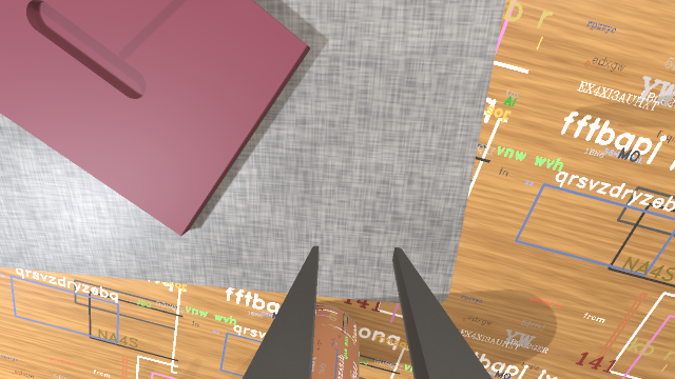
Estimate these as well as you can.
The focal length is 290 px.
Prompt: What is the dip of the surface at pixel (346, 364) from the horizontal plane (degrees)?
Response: 90

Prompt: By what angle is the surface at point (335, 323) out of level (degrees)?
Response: 90

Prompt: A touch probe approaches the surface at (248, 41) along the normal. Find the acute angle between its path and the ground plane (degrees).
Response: 90

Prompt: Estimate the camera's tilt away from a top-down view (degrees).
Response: 18

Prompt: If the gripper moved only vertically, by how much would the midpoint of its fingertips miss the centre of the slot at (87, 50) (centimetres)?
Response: 20.1

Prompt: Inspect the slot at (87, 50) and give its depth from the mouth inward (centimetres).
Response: 0.5

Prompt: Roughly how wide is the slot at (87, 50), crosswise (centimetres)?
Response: 2.0

